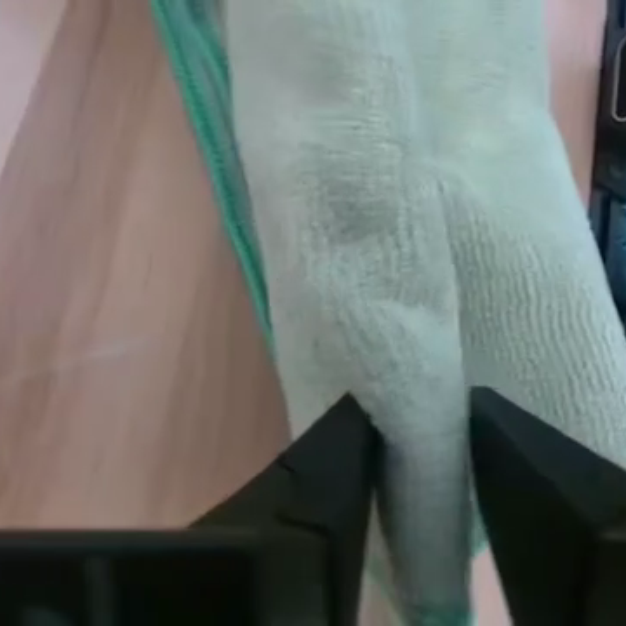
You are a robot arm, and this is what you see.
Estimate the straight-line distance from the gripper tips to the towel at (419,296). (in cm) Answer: 2.4
